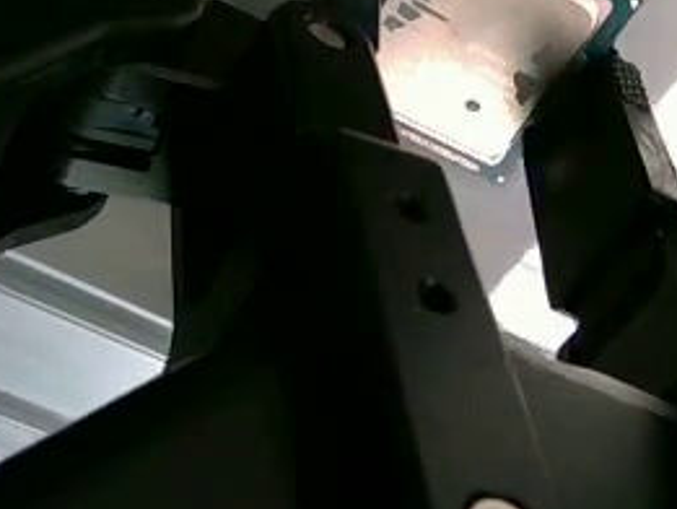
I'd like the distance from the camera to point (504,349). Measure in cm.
About 8.1 centimeters

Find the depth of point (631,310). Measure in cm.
About 12.2 centimeters

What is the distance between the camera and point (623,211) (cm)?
About 13.0 centimeters

